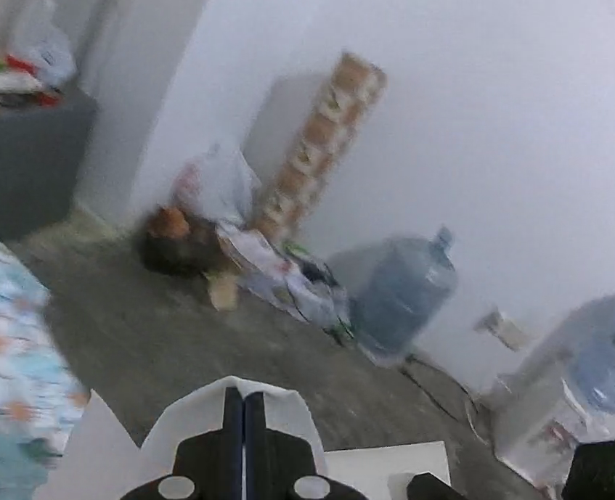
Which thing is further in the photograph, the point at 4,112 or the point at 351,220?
the point at 351,220

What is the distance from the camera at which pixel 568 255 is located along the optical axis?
137.4cm

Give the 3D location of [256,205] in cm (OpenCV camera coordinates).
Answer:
(-18.1, -16.3, 160.0)

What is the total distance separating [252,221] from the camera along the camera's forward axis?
5.195 feet

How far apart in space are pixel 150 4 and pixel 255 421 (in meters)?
1.299

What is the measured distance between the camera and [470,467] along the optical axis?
4.169 feet

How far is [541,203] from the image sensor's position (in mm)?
1372

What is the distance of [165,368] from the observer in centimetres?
101.2

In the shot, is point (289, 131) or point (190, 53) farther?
point (289, 131)

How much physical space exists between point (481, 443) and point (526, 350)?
1.262 feet

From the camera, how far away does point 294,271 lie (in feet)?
4.841

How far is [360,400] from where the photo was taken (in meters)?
1.275

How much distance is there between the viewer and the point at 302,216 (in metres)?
1.571

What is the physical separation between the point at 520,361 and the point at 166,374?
4.180 feet

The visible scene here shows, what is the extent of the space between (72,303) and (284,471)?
1.096 meters

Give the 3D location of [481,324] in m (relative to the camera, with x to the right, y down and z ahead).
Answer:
(0.646, 0.260, 1.546)

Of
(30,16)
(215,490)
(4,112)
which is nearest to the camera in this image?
(215,490)

